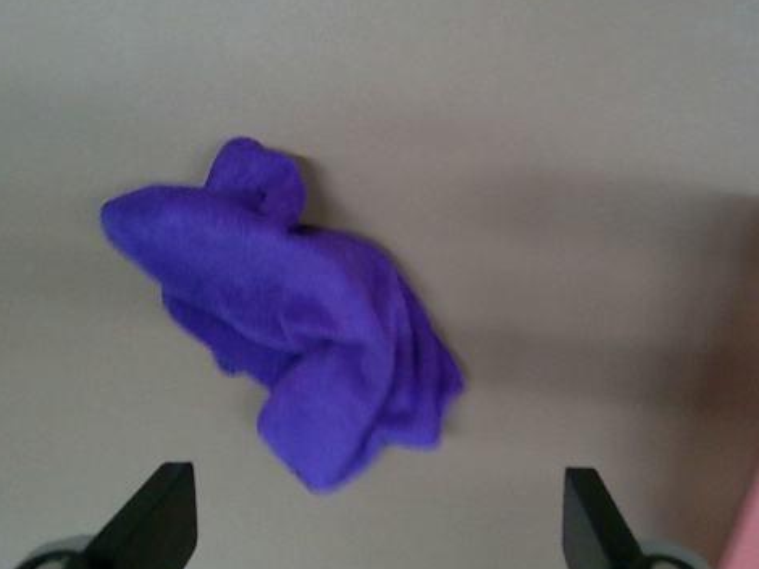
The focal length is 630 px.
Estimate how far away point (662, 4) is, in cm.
30.3
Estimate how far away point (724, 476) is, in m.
0.380
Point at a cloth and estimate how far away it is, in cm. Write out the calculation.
Position in the image: (299, 306)
Edges: (202, 188), (401, 445)
Span in the image = sqrt((401 - 202)^2 + (445 - 188)^2) = 325 px
Actual span: about 17.6 cm
Depth = focal length * actual span / span in the image = 630 * 17.6 / 325 = 34.1 cm
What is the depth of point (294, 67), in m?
0.318
